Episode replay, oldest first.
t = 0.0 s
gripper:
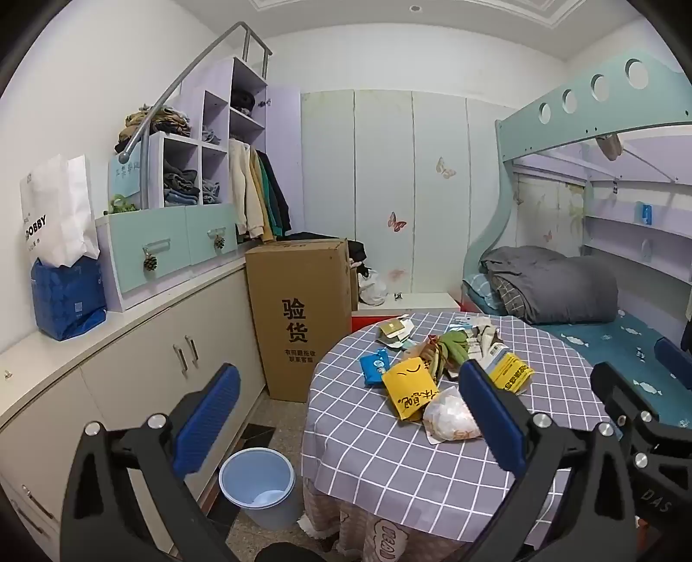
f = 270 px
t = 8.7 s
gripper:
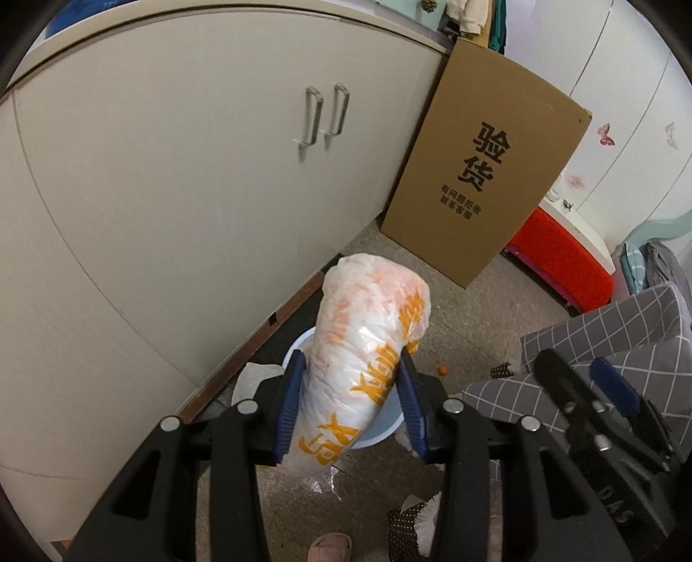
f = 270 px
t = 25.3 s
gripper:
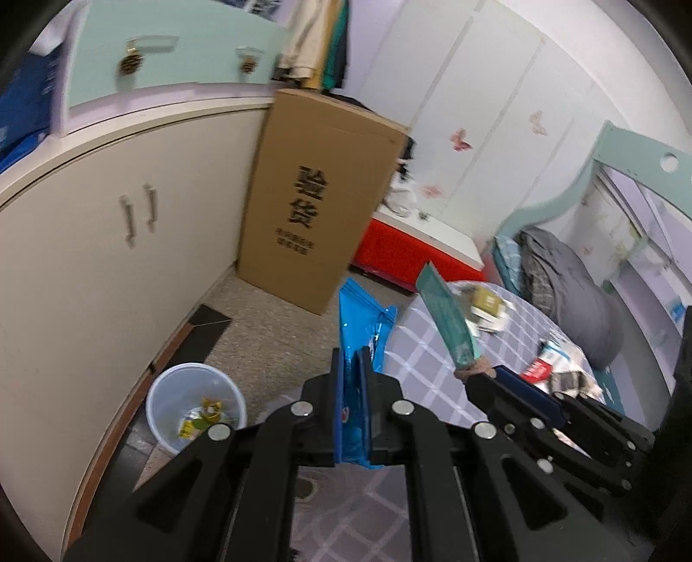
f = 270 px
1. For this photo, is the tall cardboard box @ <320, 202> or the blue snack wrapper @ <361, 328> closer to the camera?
the blue snack wrapper
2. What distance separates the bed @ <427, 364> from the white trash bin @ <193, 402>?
72.8 cm
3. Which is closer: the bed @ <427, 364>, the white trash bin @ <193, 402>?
the bed
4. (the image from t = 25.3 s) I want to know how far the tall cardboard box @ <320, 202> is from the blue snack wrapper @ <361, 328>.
78.9 cm
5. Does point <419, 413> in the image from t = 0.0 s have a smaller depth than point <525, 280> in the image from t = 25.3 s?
yes
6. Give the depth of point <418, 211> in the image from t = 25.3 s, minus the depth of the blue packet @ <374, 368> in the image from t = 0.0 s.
102.7 cm
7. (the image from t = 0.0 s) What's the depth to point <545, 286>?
109.4 cm
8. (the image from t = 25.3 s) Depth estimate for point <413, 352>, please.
25.1 cm
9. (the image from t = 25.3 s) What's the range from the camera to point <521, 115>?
99.0 cm
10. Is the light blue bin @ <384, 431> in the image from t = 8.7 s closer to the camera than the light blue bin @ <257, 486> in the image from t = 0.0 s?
yes
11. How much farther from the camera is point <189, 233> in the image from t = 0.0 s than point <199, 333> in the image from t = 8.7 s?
45.4 cm
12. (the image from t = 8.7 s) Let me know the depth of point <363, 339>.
10.4 cm
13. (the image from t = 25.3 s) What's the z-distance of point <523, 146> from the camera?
109.7 cm
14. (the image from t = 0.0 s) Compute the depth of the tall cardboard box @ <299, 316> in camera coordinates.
119.6 cm
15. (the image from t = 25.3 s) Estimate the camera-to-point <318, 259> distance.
100.3 cm
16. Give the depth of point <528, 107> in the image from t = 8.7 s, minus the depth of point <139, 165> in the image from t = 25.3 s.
11.1 cm
